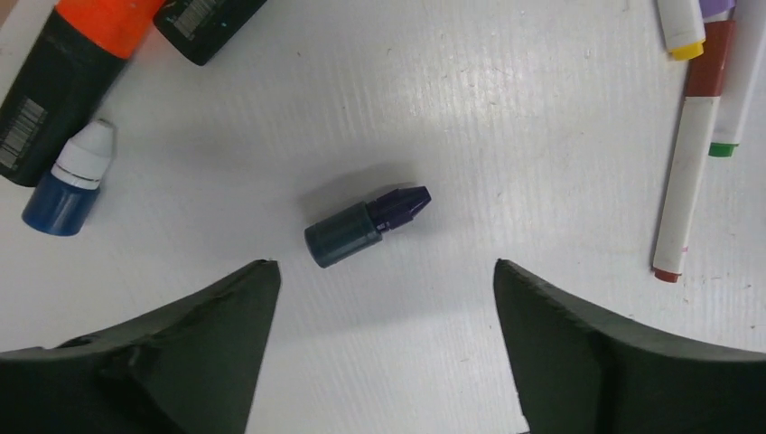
> To extend this photo's scene beyond the orange-capped marker at pixel 72,45, continuing away from the gripper, should I add canvas on the right or left edge?
Options: right | left
left
> Would pulling the orange-capped marker at pixel 72,45 to the right bring it closer to the centre of the photo?
Options: yes | no
yes
> Measuring the gap starting at the small blue bottle at pixel 67,181 and ending at the gripper, which direction would the ruler point, from the camera's view, left or right?
Options: right | left
right
> If a horizontal line sweeps up the photo from its bottom edge, which would it touch first, the orange-capped marker at pixel 72,45 or the small blue bottle at pixel 67,181?
Options: the orange-capped marker | the small blue bottle
the small blue bottle
> Would the test x < width / 2 evaluate to true for the small blue bottle at pixel 67,181?
Options: yes | no
yes
